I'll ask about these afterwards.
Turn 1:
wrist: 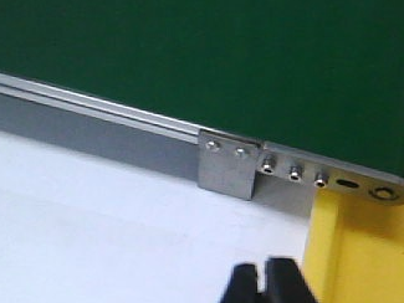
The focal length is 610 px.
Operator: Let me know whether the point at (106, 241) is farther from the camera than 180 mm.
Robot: Yep
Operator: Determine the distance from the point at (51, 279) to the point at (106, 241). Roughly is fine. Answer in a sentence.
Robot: The distance from the point at (51, 279) to the point at (106, 241) is 35 mm.
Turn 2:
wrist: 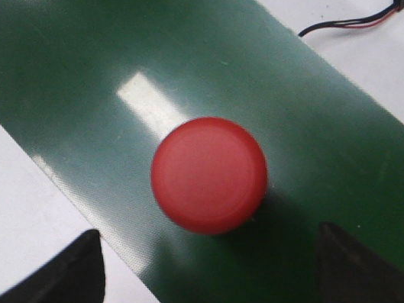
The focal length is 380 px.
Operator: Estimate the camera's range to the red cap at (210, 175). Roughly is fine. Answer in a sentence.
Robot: The estimated depth of the red cap at (210, 175) from the camera is 118 mm.
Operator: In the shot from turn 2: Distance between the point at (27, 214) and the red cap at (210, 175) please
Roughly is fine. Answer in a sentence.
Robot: Measured in 3D, the distance from the point at (27, 214) to the red cap at (210, 175) is 210 mm.
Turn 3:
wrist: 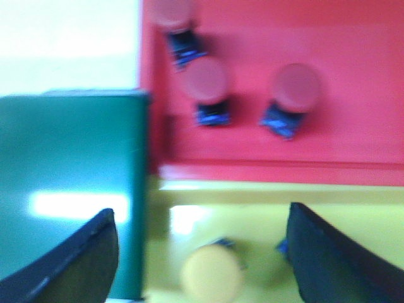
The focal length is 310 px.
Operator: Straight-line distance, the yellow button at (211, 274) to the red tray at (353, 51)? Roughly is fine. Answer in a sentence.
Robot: In the real scene, the yellow button at (211, 274) and the red tray at (353, 51) are separated by 253 mm, point to point.
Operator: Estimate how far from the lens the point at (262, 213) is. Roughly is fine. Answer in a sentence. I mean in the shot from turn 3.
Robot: The point at (262, 213) has a depth from the camera of 280 mm.
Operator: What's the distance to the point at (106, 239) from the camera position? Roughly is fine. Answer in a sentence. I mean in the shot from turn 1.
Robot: From where the picture was taken, the point at (106, 239) is about 358 mm away.
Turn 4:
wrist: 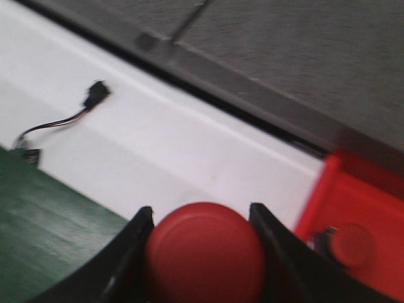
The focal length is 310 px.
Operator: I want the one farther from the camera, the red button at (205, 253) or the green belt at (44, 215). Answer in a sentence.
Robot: Ranking the red button at (205, 253) and the green belt at (44, 215) by depth, the farther comes out as the green belt.
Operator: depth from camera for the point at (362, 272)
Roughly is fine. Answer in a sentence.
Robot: The estimated depth of the point at (362, 272) from the camera is 326 mm.
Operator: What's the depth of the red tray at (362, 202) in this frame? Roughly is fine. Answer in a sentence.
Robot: Relative to the camera, the red tray at (362, 202) sits at a depth of 358 mm.
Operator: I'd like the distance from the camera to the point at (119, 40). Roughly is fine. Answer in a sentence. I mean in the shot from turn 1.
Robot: The camera sees the point at (119, 40) at a depth of 337 mm.
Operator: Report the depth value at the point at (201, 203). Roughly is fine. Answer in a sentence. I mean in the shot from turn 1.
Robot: The camera sees the point at (201, 203) at a depth of 369 mm.
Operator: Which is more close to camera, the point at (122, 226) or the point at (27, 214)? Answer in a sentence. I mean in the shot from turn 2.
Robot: Of the two, the point at (122, 226) and the point at (27, 214), the one nearest the camera is the point at (122, 226).
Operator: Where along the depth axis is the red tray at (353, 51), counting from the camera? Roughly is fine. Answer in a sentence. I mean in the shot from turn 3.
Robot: The picture puts the red tray at (353, 51) at a depth of 311 mm.
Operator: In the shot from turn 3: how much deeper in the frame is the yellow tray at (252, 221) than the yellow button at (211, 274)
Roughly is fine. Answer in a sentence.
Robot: Taking the yellow button at (211, 274) as the reference, the yellow tray at (252, 221) is farther away by 79 mm.
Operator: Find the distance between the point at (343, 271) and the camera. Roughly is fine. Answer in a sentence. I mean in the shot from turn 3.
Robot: The range from the camera to the point at (343, 271) is 77 mm.
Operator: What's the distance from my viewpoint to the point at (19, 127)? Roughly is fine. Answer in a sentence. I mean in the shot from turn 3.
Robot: As far as I can tell, the point at (19, 127) is 239 mm from the camera.
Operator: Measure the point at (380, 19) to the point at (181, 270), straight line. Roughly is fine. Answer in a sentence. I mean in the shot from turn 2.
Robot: Going straight from the point at (380, 19) to the point at (181, 270) covers 220 mm.
